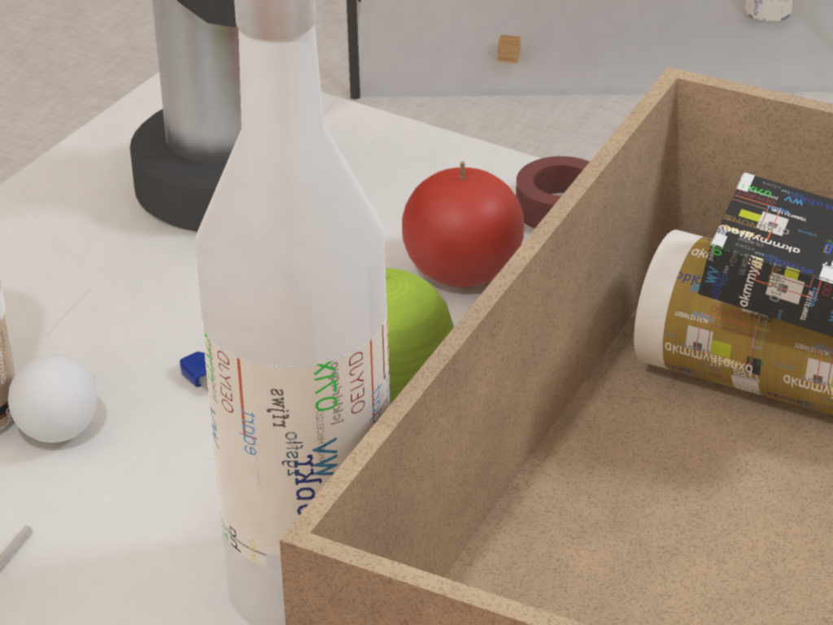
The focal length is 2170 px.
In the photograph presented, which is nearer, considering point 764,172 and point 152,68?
point 764,172

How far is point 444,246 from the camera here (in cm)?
112.5

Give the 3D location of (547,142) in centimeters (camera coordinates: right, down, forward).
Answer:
(16.2, -21.0, 268.5)

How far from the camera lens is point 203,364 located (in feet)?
3.601

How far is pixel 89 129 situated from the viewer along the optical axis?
4.268 ft

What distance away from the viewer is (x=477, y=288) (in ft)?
3.806

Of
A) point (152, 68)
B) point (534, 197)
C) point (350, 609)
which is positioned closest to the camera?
point (350, 609)

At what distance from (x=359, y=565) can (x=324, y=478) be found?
0.300 feet

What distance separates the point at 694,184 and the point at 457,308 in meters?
0.140

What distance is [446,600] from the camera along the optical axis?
0.796 meters

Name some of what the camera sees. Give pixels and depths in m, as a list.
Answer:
- ball [52,398]: 1.033 m

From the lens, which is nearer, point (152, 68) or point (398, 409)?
point (398, 409)

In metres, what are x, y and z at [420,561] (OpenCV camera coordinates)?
(0.002, 0.108, 0.940)

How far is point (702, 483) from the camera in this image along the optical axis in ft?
3.355

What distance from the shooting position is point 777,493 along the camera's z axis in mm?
1016

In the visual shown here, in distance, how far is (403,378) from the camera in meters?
1.048

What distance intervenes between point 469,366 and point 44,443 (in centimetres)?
24.4

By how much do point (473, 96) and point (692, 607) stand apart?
1.871 metres
